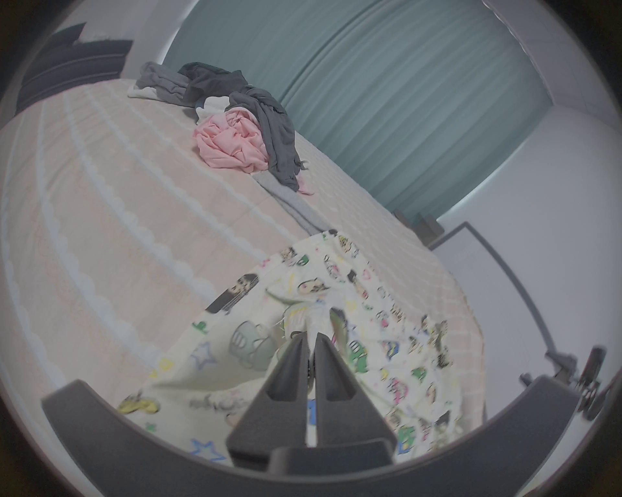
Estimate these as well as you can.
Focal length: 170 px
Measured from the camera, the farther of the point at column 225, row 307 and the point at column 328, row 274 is the point at column 328, row 274.
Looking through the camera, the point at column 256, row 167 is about 0.33 meters away.
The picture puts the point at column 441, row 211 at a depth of 1.36 meters.
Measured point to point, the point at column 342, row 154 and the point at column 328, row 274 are 1.29 meters apart.
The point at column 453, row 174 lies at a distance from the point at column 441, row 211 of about 0.37 meters.
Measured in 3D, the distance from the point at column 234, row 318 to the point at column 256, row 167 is 0.31 meters.
